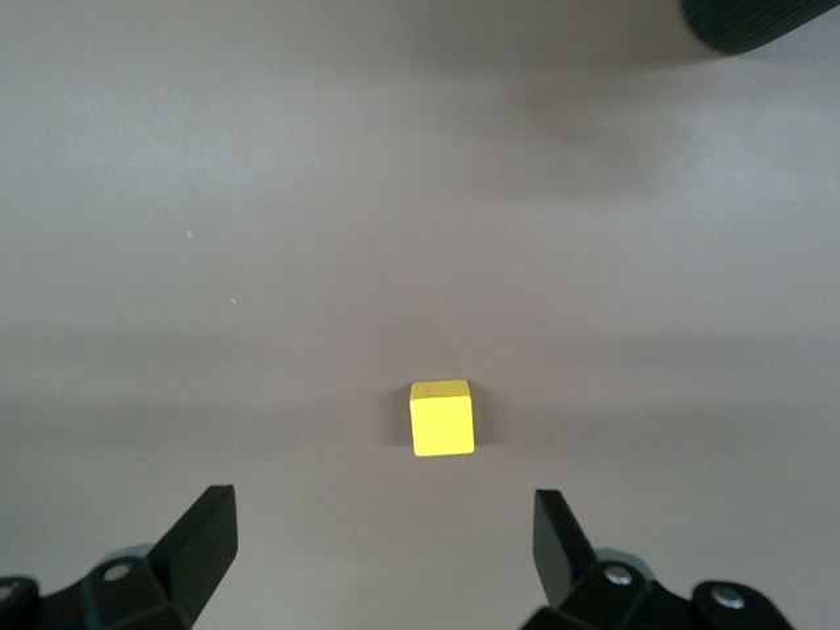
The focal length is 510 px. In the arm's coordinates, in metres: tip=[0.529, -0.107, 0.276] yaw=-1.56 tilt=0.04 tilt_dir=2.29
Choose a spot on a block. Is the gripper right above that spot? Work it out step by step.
Block: at (441, 403)
Going straight down, the gripper lands at: (418, 337)
Offset right in the picture ≈ 0.020 m
Offset up in the picture ≈ -0.045 m
Picture right, in the arm's axes = (cos(yaw), sin(yaw)) = (cos(-1.56), sin(-1.56)) = (0.011, -1.000)
Picture up, in the arm's axes = (-sin(yaw), cos(yaw)) = (1.000, 0.011)
Move = offset right * picture right + offset up * picture up = 0.020 * (0.011, -1.000) + (-0.045) * (1.000, 0.011) = (-0.045, -0.020) m
Target = tip + move = (0.529, -0.107) + (-0.045, -0.020) = (0.484, -0.127) m
Length of the move = sqrt((-0.045)^2 + (-0.020)^2) = 0.049 m
Lined up (within 0.02 m)? 0.049 >= 0.02, so no
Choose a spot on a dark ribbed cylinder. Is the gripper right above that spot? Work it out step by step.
Dark ribbed cylinder: at (733, 26)
Going straight down, the gripper lands at: (418, 337)
Offset right in the picture ≈ 0.230 m
Offset up in the picture ≈ 0.233 m
Picture right, in the arm's axes = (cos(yaw), sin(yaw)) = (cos(-1.56), sin(-1.56)) = (0.011, -1.000)
Picture up, in the arm's axes = (-sin(yaw), cos(yaw)) = (1.000, 0.011)
Move = offset right * picture right + offset up * picture up = 0.230 * (0.011, -1.000) + 0.233 * (1.000, 0.011) = (0.236, -0.227) m
Target = tip + move = (0.529, -0.107) + (0.236, -0.227) = (0.765, -0.334) m
Length of the move = sqrt(0.236^2 + (-0.227)^2) = 0.327 m
Lined up (within 0.02 m)? 0.327 >= 0.02, so no
